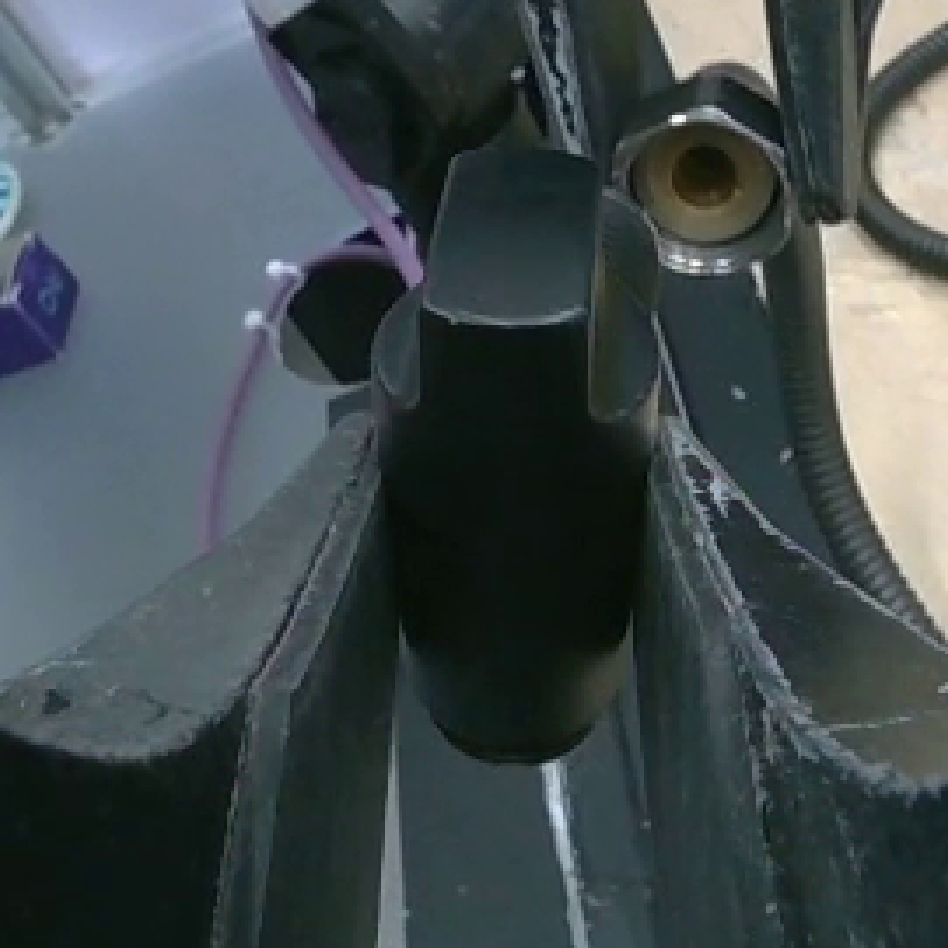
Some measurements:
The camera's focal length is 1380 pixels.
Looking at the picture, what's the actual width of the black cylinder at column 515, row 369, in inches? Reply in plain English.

roughly 0.9 inches

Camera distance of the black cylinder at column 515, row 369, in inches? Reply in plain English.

Roughly 4.2 inches.

